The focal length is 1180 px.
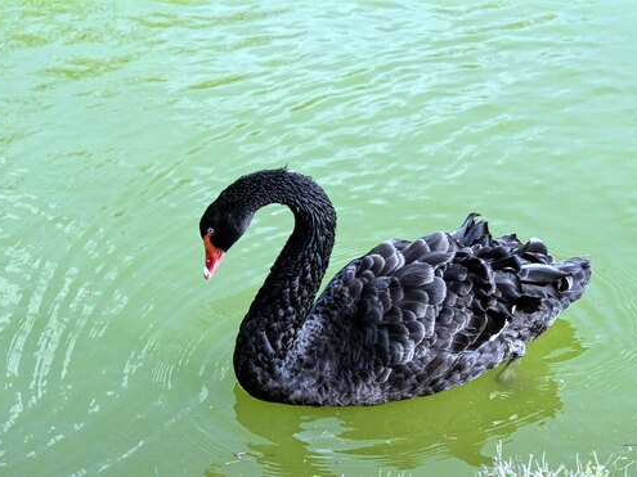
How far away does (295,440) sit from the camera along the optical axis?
217 inches

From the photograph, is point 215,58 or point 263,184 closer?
point 263,184

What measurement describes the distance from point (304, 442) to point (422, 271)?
3.31 ft

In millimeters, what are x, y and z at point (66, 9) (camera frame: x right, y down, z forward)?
(-2144, -1948, 10105)

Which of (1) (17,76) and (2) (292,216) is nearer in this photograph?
(2) (292,216)

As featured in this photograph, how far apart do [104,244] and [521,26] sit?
4.31 meters

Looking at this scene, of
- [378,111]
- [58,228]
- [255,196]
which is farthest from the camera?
[378,111]

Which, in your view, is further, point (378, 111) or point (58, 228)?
point (378, 111)

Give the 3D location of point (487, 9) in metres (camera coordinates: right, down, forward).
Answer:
(1.43, -1.94, 9.97)

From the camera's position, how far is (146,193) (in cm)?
750

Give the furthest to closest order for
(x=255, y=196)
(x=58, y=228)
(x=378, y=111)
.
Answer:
1. (x=378, y=111)
2. (x=58, y=228)
3. (x=255, y=196)

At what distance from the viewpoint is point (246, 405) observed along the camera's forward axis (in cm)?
577

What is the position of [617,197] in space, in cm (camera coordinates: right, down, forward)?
(184, -25, 727)

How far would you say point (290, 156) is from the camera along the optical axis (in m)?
7.85

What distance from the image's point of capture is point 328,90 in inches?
343

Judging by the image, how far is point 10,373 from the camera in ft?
19.2

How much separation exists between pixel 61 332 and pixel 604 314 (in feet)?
9.44

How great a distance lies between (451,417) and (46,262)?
2.53 metres

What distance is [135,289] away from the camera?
6.56 m

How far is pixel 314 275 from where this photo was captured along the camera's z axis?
580 centimetres

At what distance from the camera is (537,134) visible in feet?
26.3

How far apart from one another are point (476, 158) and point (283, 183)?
96.7 inches

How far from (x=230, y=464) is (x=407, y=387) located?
97 centimetres
